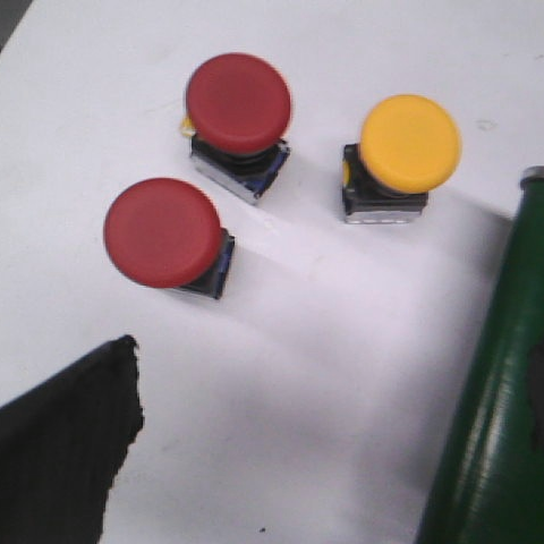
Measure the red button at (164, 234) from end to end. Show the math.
True size ≈ 3.9 cm
Opposite edges: (122, 192), (202, 272)
Apparent size = √((202 − 122)² + (272 − 192)²) = 113 px
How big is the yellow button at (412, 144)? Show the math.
True size ≈ 3.7 cm
Opposite edges: (359, 144), (460, 144)
Apparent size = 460 − 359 = 101 px
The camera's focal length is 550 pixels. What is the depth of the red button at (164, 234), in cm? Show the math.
Distance from the camera = focal length × true size / apparent size = 550 × 3.9 / 113 = 19.0 cm
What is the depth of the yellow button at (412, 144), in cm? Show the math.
Distance from the camera = focal length × true size / apparent size = 550 × 3.7 / 101 = 20.1 cm
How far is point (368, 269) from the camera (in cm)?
26.9
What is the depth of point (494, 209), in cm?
28.2
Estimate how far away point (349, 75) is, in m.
0.29
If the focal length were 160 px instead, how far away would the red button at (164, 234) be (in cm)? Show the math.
Distance from the camera = focal length × true size / apparent size = 160 × 3.9 / 113 = 5.5 cm
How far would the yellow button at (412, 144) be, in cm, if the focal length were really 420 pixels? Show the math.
Distance from the camera = focal length × true size / apparent size = 420 × 3.7 / 101 = 15.4 cm
